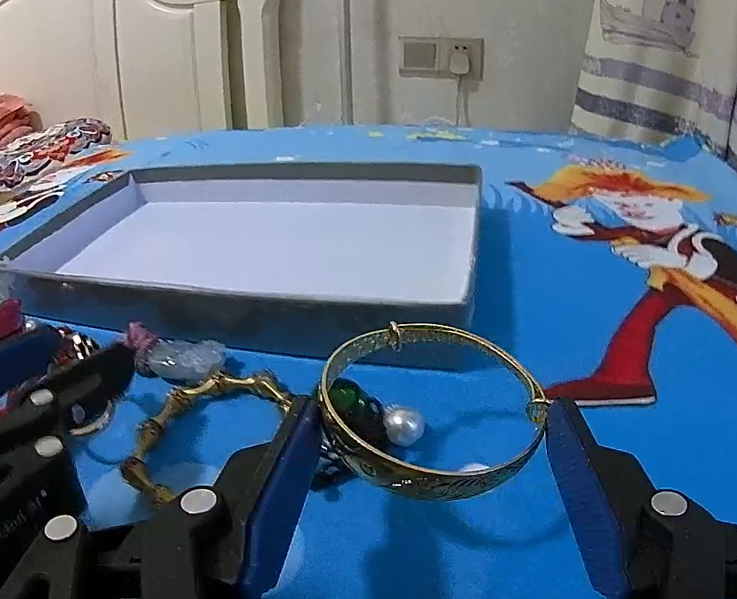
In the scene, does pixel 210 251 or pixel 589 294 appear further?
pixel 210 251

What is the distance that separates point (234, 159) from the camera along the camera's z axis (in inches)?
18.95

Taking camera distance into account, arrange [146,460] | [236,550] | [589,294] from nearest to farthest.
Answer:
[236,550]
[146,460]
[589,294]

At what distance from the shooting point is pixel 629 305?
0.748 feet

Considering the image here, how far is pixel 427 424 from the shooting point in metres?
0.17

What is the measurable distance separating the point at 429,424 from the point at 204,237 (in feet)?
0.71

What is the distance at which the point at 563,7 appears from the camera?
0.82 meters

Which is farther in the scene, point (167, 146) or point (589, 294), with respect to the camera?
point (167, 146)

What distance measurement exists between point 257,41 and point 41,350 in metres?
0.95

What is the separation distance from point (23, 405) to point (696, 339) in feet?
0.88

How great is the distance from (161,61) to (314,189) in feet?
3.08

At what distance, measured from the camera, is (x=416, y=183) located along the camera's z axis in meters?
0.33

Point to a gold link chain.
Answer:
(191, 422)

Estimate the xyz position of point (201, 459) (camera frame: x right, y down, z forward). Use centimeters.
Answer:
(-6.2, 5.8, 16.6)

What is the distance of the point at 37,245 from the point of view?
0.29m

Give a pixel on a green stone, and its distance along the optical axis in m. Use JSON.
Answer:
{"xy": [354, 402], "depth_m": 0.158}

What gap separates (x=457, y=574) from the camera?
123 mm

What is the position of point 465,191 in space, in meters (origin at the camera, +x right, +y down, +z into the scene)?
(0.065, -0.073, 0.324)

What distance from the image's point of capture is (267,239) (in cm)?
30.9

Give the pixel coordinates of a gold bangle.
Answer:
(438, 422)
